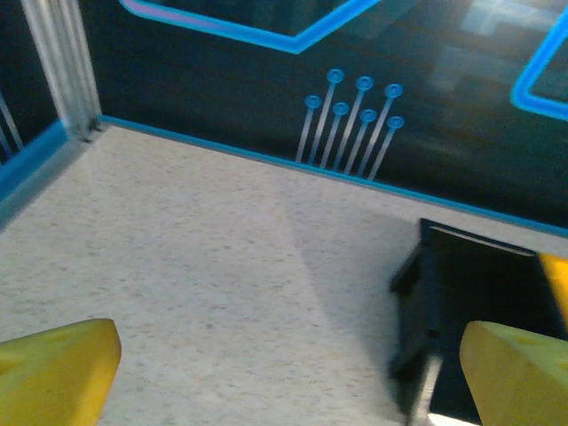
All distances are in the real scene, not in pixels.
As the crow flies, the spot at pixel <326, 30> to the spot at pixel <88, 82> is three hundred twenty-nine millimetres.
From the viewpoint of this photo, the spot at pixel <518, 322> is two hundred ninety-six millimetres away.
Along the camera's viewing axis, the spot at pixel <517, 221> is four hundred ninety-eight millimetres out.
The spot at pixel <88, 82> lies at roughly four hundred seventy-one millimetres from the camera.
